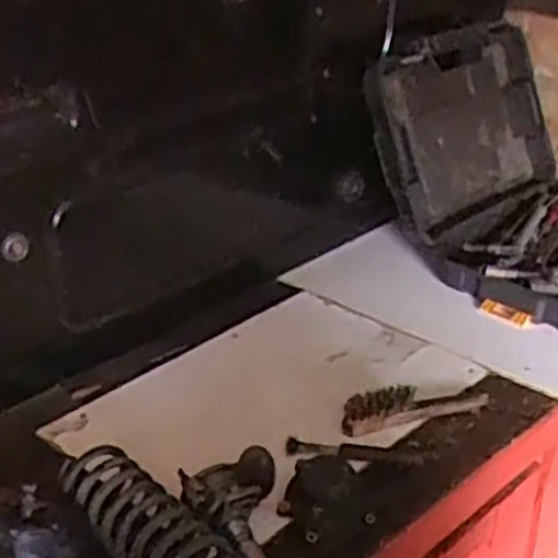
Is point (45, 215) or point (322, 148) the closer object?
point (45, 215)

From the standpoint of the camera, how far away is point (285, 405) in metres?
1.185

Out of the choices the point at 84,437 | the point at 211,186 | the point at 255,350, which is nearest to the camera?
the point at 84,437

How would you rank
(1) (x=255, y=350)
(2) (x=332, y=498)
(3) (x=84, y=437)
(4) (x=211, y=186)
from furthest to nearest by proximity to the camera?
(4) (x=211, y=186) → (1) (x=255, y=350) → (3) (x=84, y=437) → (2) (x=332, y=498)

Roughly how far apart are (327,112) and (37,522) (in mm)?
802

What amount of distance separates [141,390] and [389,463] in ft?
1.208

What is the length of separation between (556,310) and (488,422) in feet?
0.854

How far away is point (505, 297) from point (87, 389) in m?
0.636

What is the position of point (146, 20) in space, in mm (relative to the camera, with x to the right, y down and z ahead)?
(-167, -325, 1122)

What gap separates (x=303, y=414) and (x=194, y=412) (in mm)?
151

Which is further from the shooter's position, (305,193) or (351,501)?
(305,193)

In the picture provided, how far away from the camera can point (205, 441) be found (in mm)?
1147

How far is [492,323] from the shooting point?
1312 mm

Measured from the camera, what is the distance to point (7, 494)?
0.921 metres

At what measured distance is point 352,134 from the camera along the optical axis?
141.5cm

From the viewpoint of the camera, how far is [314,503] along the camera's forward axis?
2.997 feet

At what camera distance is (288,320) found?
4.140 feet

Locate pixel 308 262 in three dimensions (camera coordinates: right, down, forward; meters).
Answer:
(0.051, -0.027, 1.448)

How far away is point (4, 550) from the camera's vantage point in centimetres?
79.3

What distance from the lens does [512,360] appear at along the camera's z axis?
4.080ft

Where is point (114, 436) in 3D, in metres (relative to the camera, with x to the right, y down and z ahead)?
(-0.217, 0.209, 1.121)

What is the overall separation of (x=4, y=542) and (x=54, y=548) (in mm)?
45

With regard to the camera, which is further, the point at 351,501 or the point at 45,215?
the point at 45,215
